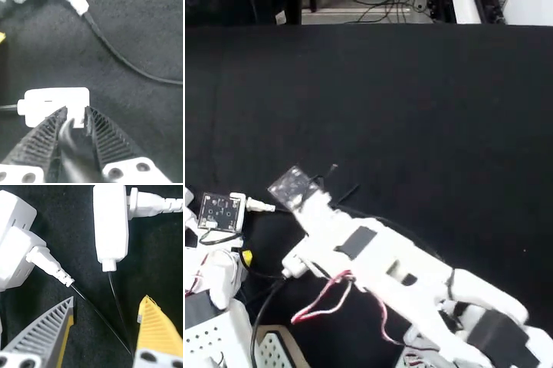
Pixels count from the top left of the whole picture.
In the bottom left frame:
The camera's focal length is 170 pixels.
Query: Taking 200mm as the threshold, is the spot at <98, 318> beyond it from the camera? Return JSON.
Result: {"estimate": false}
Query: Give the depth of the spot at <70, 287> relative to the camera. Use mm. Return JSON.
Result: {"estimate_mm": 143}
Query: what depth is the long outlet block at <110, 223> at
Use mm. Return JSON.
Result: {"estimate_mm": 105}
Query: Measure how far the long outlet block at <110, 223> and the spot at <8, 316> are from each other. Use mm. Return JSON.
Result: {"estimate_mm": 123}
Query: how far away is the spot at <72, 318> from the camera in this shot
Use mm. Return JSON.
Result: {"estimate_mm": 112}
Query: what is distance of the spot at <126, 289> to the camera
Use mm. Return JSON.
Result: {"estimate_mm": 132}
